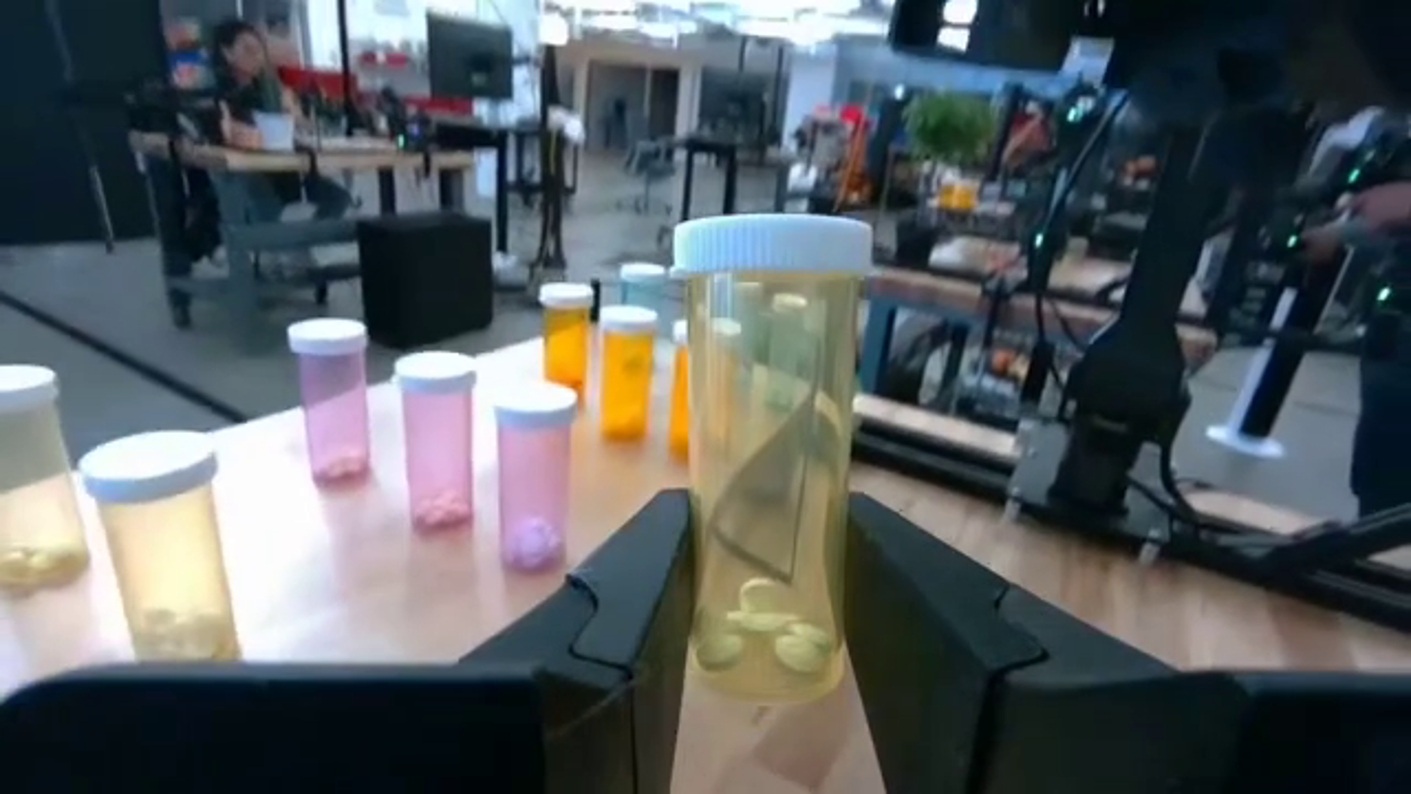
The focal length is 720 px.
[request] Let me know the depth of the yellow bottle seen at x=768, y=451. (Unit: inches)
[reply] 3.7
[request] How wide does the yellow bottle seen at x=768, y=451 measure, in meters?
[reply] 0.022
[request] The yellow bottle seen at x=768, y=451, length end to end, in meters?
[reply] 0.064
